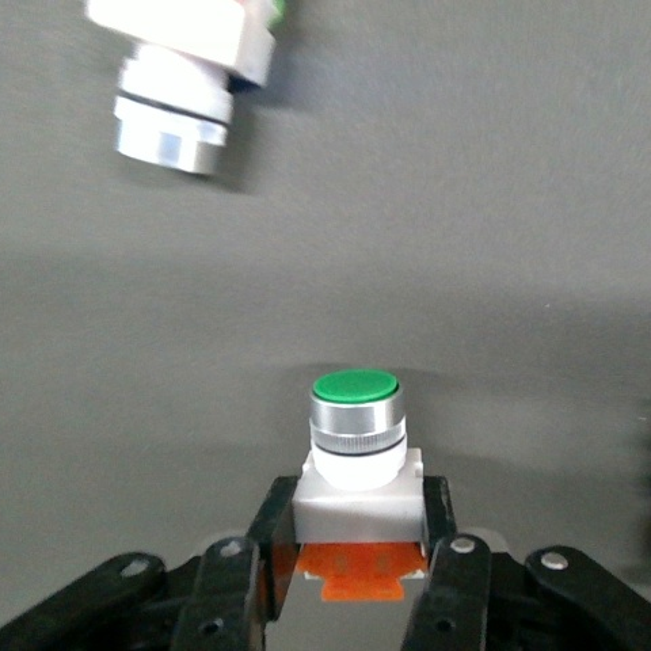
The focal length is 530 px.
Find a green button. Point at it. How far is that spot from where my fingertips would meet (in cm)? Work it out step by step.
Where the fingertips would meet: pixel (361, 529), depth ≈ 16.4 cm
Green button: pixel (356, 385), depth ≈ 15.1 cm
Ahead = object depth - fingertip depth = 15.1 - 16.4 = -1.3 cm
Right of the fingertips ≈ -0.1 cm
Down from the fingertips ≈ -4.7 cm
Total distance = √(ahead² + right² + down²) = √((-1.3)² + (-0.1)² + (-4.7)²) = 4.9 cm
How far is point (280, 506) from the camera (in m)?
0.142
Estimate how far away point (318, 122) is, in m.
0.159
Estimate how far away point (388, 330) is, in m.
0.176
